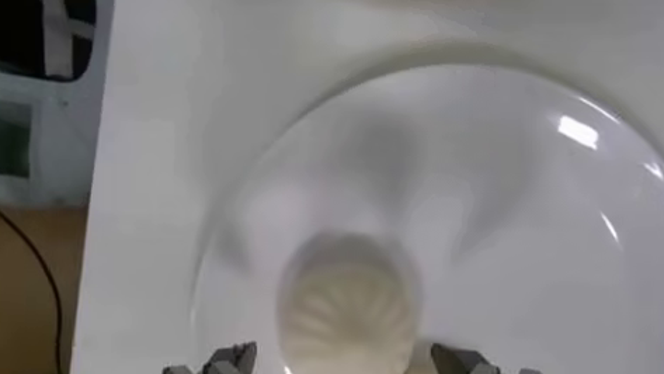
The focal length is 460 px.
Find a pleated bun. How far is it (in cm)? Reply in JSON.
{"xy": [350, 314], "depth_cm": 23.6}
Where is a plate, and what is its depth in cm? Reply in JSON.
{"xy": [601, 235], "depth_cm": 28.5}
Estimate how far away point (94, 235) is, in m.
0.28
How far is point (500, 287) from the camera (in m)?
0.29
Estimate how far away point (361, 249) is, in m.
0.28
